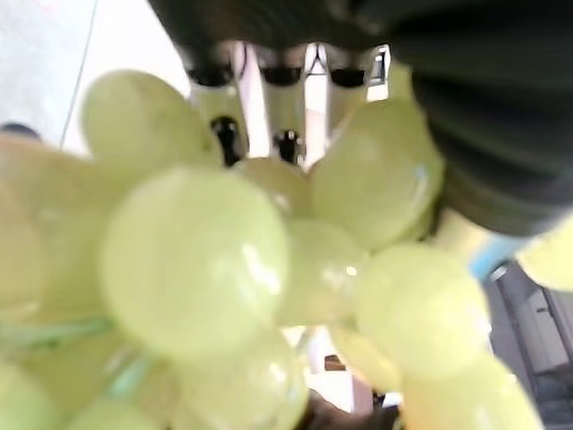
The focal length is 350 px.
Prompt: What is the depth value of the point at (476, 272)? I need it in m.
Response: Approximately 0.069 meters.

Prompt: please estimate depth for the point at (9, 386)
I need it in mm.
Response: Approximately 67 millimeters.

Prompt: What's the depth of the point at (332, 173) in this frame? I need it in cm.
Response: Approximately 7.1 centimeters.

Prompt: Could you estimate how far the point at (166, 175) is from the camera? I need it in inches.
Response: Approximately 2.7 inches.

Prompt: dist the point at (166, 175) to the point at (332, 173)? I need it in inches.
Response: Approximately 1.3 inches.

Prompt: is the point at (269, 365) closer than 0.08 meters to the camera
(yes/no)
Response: Yes.

